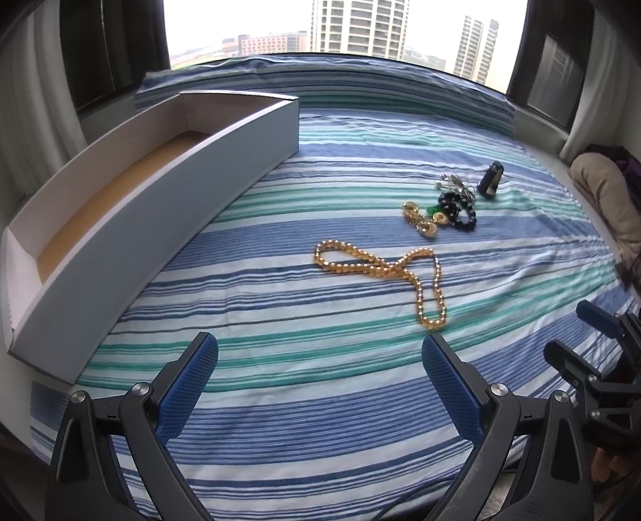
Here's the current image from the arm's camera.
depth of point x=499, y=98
Roughly 58.9 cm
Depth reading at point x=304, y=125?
Roughly 49.0 cm
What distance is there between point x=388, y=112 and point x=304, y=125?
Roughly 26.2 cm
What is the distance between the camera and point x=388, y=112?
Roughly 58.4 cm
